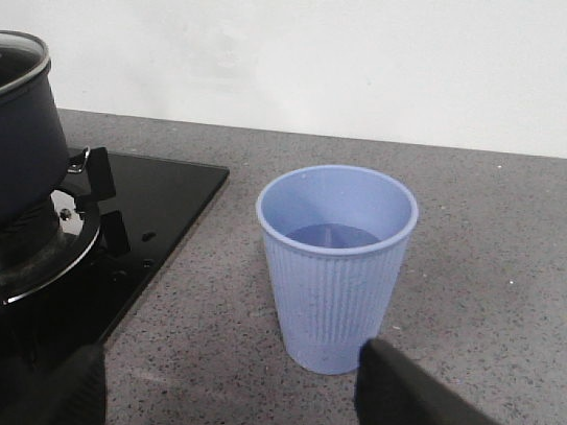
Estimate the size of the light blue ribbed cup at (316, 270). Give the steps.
Actual size ≈ 11.9 cm
Edges: (288, 352), (352, 166)
Size in the image = √((352 − 288)² + (352 − 166)²) = 197 px
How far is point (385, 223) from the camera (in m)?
0.284
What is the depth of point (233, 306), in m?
0.365
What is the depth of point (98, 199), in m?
0.453
